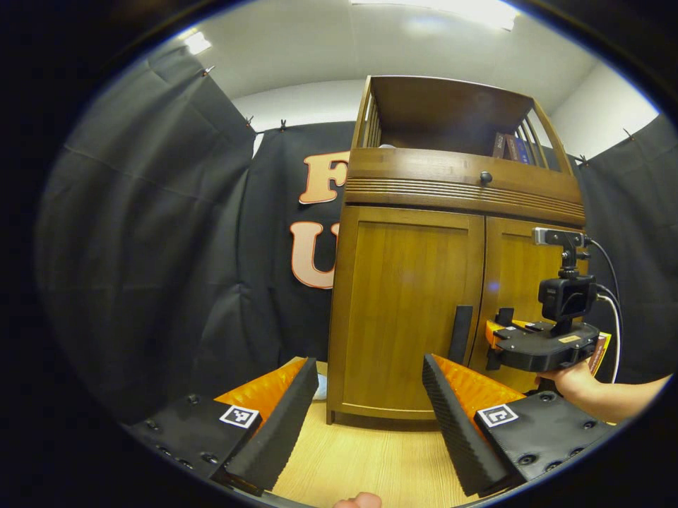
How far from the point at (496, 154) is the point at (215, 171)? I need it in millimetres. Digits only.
1129
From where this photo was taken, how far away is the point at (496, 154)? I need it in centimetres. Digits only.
52.4
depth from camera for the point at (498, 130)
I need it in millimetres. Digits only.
605
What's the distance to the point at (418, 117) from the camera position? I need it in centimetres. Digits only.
71.0
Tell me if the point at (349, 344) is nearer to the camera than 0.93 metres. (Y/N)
Y.
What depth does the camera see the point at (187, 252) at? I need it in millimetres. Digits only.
768
